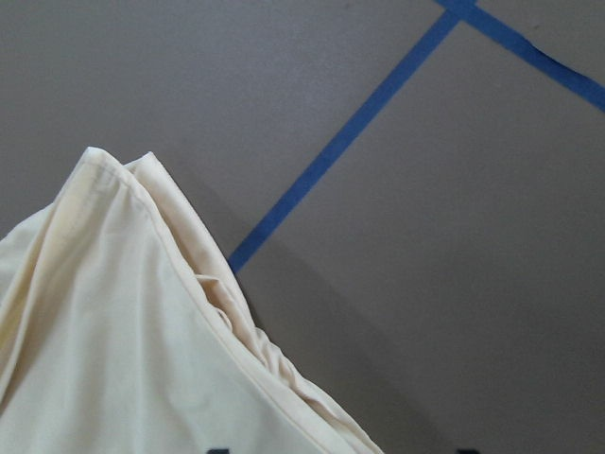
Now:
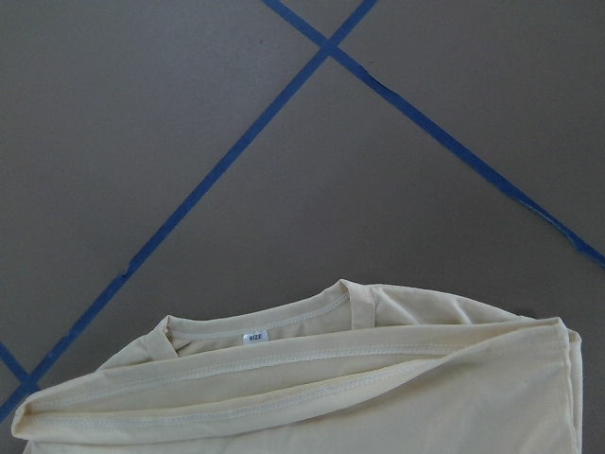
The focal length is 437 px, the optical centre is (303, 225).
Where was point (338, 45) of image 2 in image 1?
[476, 4]
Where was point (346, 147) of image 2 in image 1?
[497, 169]
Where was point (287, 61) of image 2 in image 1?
[391, 33]
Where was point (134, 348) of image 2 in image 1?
out of view
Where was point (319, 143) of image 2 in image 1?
[450, 163]
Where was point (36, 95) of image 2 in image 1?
[32, 102]
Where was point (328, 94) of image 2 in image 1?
[462, 82]
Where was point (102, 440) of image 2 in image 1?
out of view
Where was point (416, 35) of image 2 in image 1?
out of view
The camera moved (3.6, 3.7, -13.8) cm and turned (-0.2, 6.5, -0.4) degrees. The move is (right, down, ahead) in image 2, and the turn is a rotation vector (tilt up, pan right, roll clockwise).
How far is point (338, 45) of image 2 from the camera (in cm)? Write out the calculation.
Match in image 1: (476, 4)
Lens distortion: small
With the camera's turn undone = (476, 4) rotated by (0.2, -6.5, 0.4) degrees = (423, 11)
Shift in x = 423 - 338 = 85 px
Pixels from centre = 423 - 303 = 120 px
Depth = (focal length × move right - pixels from centre × move ahead) / shift = (437 × 3.6 - 120 × (-13.8)) / 85 = (1573.2 - (-1656)) / 85 = 3229.2 / 85 = 38.0 cm
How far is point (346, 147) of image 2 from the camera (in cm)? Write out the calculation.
Match in image 1: (497, 169)
Lens distortion: small
With the camera's turn undone = (497, 169) rotated by (0.2, -6.5, 0.4) degrees = (441, 171)
Shift in x = 441 - 346 = 95 px
Pixels from centre = 441 - 303 = 138 px
Depth = (focal length × move right - pixels from centre × move ahead) / shift = (437 × 3.6 - 138 × (-13.8)) / 95 = (1573.2 - (-1904.4)) / 95 = 3477.6 / 95 = 36.6 cm
